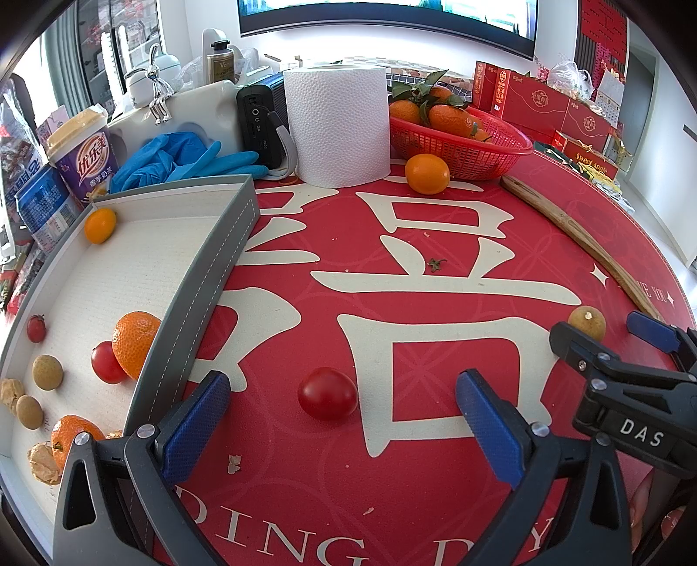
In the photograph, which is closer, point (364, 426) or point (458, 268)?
point (364, 426)

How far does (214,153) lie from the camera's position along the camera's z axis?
180 millimetres

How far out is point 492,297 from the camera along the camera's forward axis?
140mm

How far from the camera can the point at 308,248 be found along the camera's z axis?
0.541 feet

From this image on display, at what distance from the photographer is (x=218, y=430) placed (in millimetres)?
101

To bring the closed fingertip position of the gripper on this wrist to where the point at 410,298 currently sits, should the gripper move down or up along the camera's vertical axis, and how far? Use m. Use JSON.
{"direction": "up", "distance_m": 0.034}

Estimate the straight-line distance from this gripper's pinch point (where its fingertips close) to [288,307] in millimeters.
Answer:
42

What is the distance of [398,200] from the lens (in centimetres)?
19.5

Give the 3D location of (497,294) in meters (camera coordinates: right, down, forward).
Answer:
(0.093, -0.002, 0.141)

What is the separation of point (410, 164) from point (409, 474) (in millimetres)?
201

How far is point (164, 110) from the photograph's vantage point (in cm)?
16.0

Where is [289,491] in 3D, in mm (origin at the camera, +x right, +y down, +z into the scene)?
(-21, 79, 86)

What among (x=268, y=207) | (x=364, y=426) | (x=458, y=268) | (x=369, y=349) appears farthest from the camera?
(x=268, y=207)

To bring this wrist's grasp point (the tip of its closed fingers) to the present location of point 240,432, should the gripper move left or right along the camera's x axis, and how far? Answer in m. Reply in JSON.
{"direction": "left", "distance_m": 0.044}

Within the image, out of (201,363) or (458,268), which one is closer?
(201,363)

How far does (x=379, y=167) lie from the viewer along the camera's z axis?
0.204 metres

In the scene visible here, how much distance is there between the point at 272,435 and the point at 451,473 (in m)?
0.078

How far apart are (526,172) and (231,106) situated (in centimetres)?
33.5

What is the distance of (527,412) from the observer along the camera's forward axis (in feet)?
0.325

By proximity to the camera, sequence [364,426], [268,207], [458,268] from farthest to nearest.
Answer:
[268,207]
[458,268]
[364,426]

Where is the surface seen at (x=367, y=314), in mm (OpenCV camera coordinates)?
(13, 9, 136)

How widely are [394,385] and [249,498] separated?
0.268ft

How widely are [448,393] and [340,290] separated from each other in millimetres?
77

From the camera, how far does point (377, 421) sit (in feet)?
0.341

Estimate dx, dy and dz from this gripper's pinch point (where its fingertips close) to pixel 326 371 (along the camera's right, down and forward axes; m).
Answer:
(-0.006, -0.006, -0.029)

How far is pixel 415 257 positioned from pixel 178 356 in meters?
0.141

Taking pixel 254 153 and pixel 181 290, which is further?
pixel 254 153
